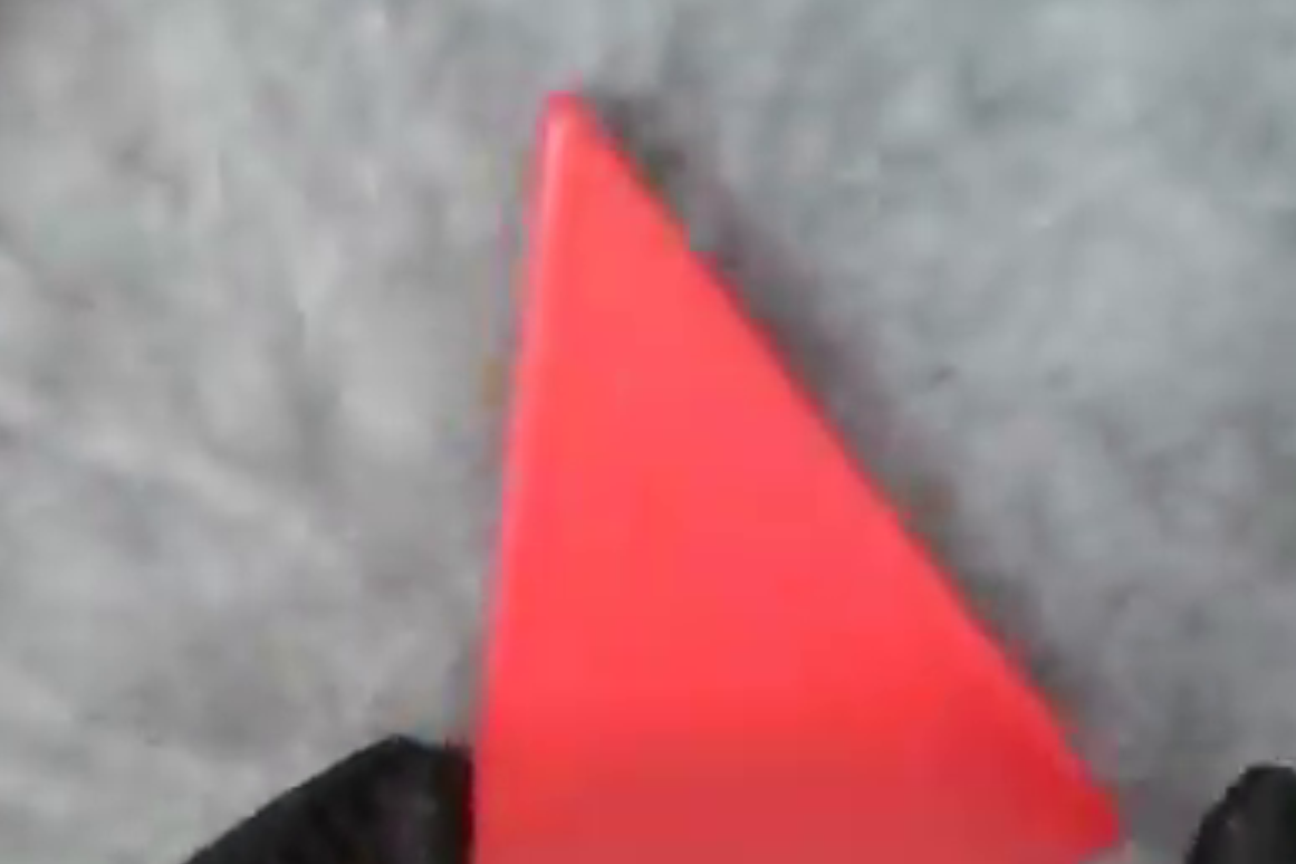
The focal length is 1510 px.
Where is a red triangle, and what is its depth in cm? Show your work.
Pixel: (771, 778)
Edges: (490, 678), (1060, 737)
Span in the image = √((1060 − 490)² + (737 − 678)²) = 573 px
Real span ≈ 4.2 cm
Distance = focal length × real span ÷ span in the image = 1510 × 4.2 ÷ 573 = 11.1 cm
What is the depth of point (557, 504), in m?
0.102
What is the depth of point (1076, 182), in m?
0.095
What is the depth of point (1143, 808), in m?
0.117
